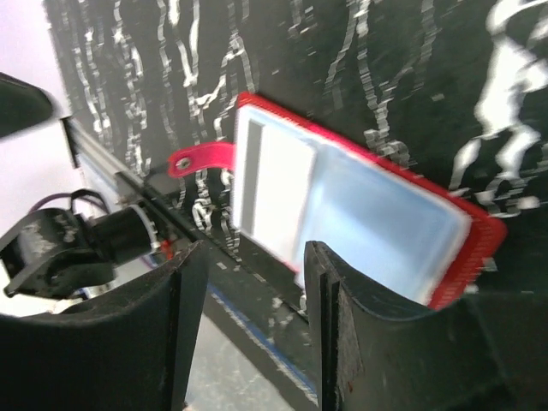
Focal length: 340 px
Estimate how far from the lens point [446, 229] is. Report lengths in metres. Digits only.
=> 0.138
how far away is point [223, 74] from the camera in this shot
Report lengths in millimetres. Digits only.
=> 223
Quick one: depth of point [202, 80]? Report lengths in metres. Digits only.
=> 0.243
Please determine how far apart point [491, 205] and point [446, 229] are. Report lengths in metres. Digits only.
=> 0.019
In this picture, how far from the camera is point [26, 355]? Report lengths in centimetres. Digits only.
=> 4.0
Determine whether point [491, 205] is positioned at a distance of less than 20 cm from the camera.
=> Yes.
